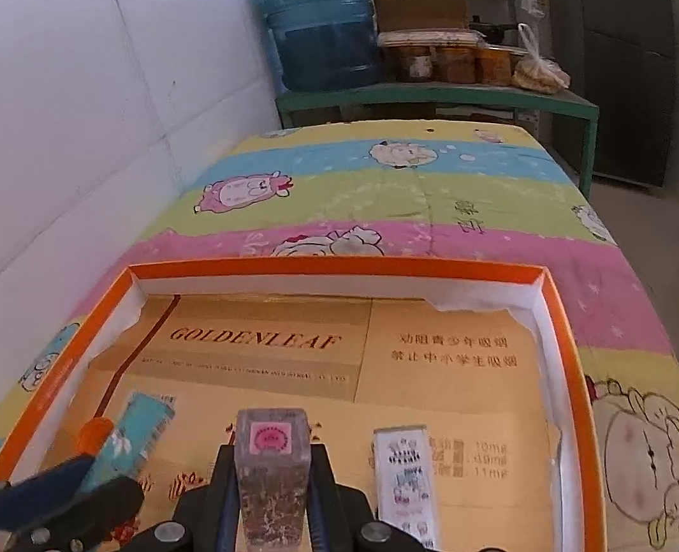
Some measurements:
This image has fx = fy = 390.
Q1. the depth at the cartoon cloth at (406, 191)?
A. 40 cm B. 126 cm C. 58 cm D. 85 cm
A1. A.

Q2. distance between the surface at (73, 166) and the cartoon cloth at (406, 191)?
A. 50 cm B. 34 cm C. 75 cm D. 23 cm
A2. B.

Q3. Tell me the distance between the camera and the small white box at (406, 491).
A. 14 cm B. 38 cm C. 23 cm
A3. A.

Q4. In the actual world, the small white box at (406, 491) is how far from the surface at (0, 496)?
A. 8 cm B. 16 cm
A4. B.

